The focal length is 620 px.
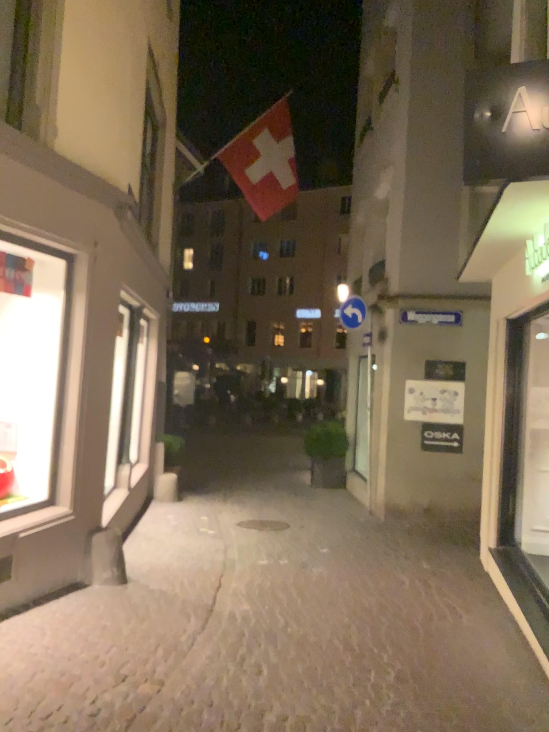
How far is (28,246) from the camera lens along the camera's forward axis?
14.4ft

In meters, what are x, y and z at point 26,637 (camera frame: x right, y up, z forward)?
(-1.57, -1.77, 3.92)

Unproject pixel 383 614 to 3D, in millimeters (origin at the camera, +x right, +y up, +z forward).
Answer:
(841, -1966, 4730)

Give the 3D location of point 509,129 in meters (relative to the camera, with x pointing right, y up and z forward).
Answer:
(0.73, 0.71, 1.91)

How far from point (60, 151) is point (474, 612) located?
15.5 ft

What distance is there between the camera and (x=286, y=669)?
3.76m

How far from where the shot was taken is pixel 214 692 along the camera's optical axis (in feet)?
11.3

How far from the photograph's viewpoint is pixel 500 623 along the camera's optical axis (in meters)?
4.61

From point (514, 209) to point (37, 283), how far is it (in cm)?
337

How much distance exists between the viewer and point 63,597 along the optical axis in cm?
469

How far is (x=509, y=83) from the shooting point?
1924mm

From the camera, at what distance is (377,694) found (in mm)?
3457

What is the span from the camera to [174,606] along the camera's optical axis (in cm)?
478

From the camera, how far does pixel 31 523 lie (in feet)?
14.7
